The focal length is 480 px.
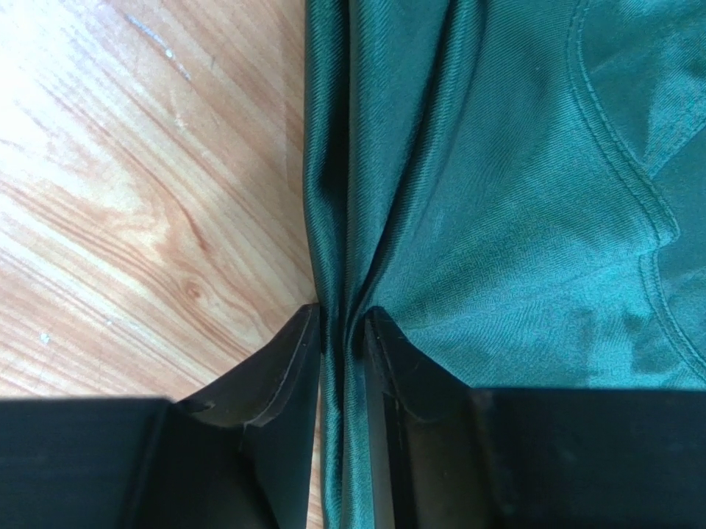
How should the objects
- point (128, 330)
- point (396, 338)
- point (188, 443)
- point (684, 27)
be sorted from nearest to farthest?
point (188, 443) < point (396, 338) < point (128, 330) < point (684, 27)

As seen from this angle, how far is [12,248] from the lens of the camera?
0.118m

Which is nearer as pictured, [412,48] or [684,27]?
[412,48]

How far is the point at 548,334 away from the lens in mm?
191

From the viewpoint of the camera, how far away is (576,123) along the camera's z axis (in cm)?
15.6

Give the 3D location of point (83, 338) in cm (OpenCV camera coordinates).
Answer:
(-7.6, 2.1, 13.2)

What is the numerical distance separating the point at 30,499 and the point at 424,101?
133mm

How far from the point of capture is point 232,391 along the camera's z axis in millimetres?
83

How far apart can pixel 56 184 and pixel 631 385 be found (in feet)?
0.787

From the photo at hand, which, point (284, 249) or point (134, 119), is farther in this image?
point (284, 249)

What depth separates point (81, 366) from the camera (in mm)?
134

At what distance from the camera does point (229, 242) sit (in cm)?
13.5

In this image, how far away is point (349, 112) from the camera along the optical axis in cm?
13.1

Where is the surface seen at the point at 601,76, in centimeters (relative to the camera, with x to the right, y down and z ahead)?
(8.1, -6.2, 15.5)

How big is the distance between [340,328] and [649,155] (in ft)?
0.416

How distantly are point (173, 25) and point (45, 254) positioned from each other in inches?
2.63

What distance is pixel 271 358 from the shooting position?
0.329 feet

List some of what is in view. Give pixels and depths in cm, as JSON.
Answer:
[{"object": "napkin", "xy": [540, 220], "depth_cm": 16.5}]
